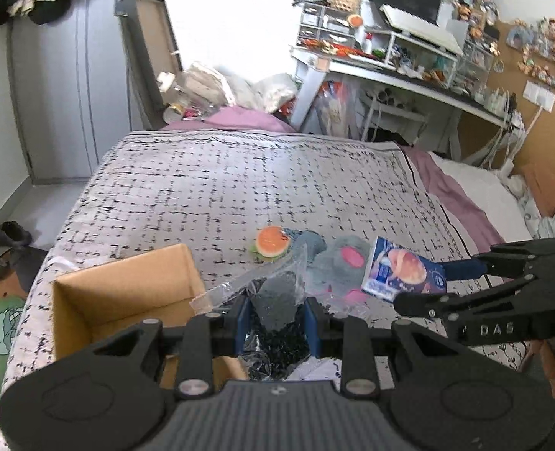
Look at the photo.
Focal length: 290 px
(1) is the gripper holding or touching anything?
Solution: yes, it seems to have a crinkly clear plastic bag with something dark inside.
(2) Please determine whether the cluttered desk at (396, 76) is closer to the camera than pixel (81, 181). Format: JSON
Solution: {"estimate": true}
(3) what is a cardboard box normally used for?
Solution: it's used for storing or carrying things.
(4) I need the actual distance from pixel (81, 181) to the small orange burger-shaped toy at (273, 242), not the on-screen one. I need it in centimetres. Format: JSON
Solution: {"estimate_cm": 139.3}
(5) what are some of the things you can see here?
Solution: open box, soft toys, patterned bedding, cluttered desk, black gripper
